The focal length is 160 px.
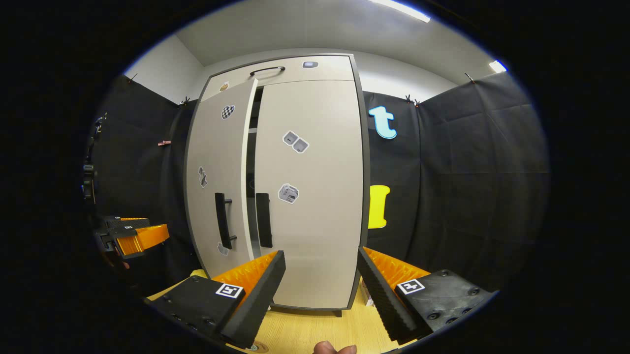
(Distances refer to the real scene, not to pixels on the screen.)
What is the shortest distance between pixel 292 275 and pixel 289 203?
0.750ft

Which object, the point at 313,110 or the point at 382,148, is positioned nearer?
the point at 313,110

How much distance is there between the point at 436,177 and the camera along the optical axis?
0.836m

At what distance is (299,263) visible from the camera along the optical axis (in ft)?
1.133

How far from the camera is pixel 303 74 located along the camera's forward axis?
0.355 metres

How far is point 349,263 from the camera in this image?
13.49 inches

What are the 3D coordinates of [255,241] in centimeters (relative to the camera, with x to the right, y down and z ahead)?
(-15.1, 17.0, 34.5)

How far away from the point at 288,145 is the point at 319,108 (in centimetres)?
13.0

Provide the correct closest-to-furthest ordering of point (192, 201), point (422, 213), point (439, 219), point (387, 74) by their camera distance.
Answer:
point (192, 201) → point (439, 219) → point (422, 213) → point (387, 74)

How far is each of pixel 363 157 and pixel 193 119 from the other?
524 millimetres

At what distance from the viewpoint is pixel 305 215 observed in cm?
34.4

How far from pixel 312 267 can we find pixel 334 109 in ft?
1.473

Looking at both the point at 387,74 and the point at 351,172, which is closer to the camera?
the point at 351,172

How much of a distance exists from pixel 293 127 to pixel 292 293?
0.517m

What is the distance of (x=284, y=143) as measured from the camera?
0.345 m

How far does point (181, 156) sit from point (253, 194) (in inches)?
35.01

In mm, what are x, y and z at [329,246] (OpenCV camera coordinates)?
(30, 177, 343)

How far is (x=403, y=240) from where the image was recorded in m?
0.975

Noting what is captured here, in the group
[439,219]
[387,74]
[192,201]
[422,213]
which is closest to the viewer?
[192,201]

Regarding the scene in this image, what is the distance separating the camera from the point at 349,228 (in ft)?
1.122

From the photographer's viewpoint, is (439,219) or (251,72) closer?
(251,72)

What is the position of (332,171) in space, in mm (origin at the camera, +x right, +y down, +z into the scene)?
(35, -22, 343)

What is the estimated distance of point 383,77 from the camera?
110.3 centimetres
